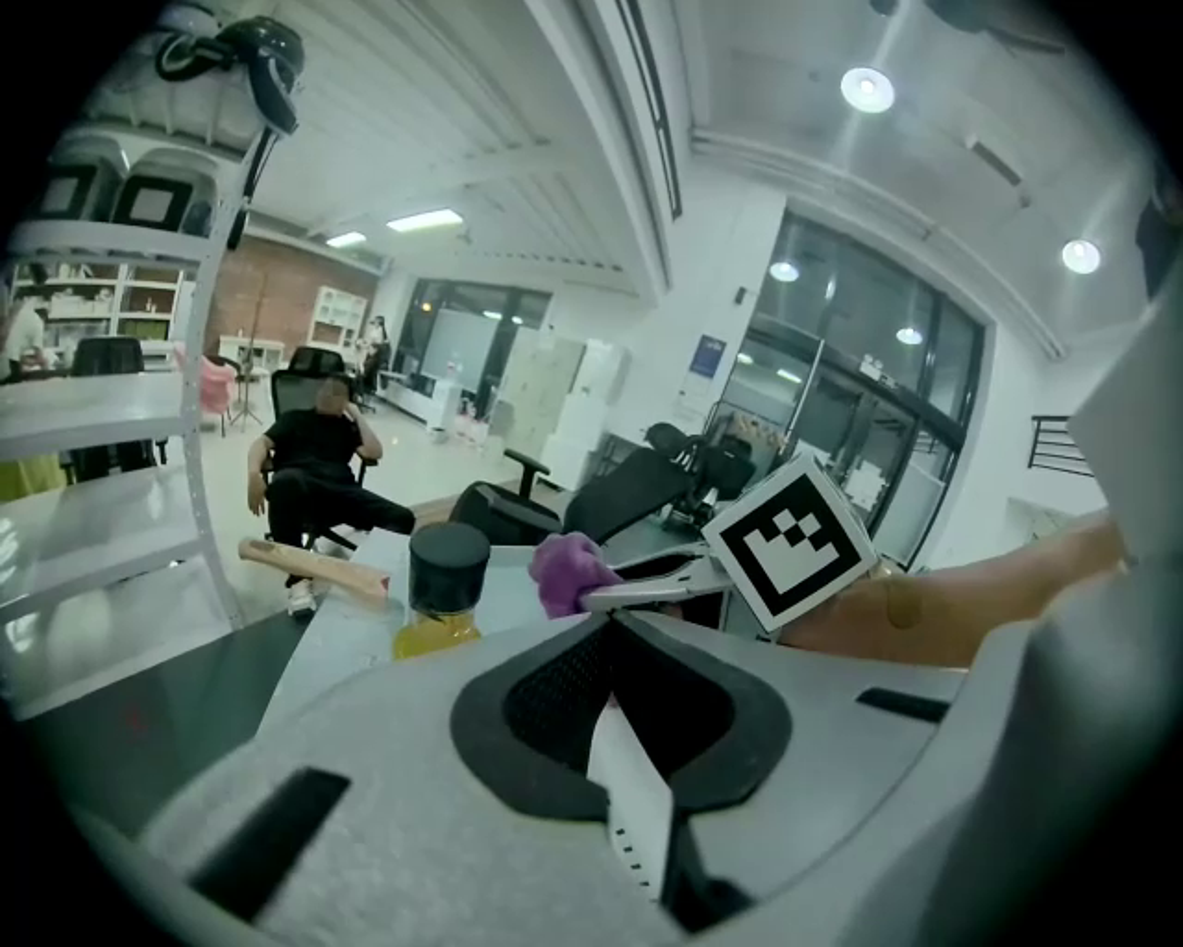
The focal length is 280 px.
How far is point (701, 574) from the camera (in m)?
0.163
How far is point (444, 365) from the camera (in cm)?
417.8
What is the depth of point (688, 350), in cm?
291.6
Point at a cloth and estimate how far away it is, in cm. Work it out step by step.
Location: (568, 568)
Edge pixels: (544, 541), (584, 597)
Apparent size = sqrt((584 - 544)^2 + (597 - 541)^2) = 69 px
Real size: about 5.5 cm
Distance from the camera = focal length * real size / apparent size = 280 * 5.5 / 69 = 22.3 cm
